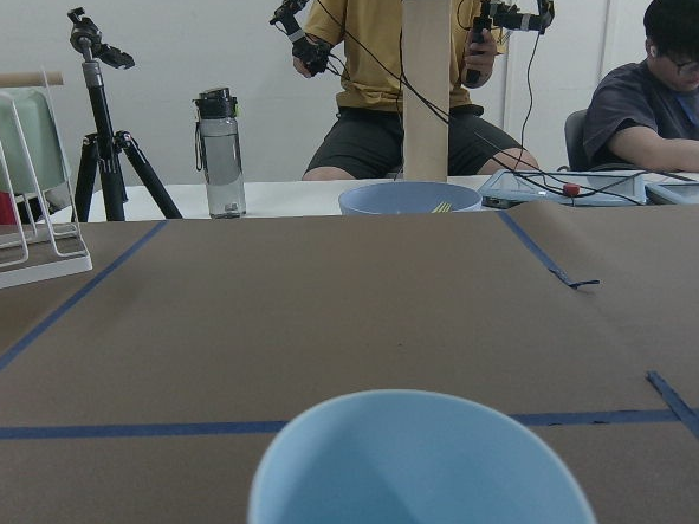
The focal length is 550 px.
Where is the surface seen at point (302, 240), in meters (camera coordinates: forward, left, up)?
(0.581, 0.050, 0.022)

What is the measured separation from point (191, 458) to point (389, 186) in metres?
0.630

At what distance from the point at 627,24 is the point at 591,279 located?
242.6cm

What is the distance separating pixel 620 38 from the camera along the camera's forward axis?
2404 millimetres

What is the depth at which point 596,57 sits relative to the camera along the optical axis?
241.9cm

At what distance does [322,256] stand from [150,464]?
29.5 centimetres

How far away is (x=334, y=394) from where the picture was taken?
0.317 meters

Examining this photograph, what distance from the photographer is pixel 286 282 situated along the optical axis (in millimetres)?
478

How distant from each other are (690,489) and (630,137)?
4.378 feet

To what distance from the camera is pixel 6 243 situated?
57.8 cm

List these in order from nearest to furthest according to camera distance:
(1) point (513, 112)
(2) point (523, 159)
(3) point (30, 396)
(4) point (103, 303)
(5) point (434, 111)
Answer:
(3) point (30, 396) < (4) point (103, 303) < (5) point (434, 111) < (2) point (523, 159) < (1) point (513, 112)

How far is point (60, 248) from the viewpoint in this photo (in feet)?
1.837

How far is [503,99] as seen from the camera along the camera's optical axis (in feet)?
8.068

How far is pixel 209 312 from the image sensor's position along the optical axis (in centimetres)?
42.5

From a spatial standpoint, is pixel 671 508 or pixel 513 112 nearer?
pixel 671 508

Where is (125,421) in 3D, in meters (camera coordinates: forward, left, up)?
(0.301, 0.121, -0.087)

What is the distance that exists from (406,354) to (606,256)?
0.854 feet

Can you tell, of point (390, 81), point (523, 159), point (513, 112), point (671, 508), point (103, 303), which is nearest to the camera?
point (671, 508)

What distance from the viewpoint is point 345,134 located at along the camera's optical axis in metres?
1.530

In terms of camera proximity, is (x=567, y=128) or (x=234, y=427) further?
(x=567, y=128)

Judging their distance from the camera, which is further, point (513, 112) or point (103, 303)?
point (513, 112)

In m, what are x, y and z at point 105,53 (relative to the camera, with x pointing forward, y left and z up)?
(0.790, 0.347, 0.297)

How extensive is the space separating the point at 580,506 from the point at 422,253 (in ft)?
1.247
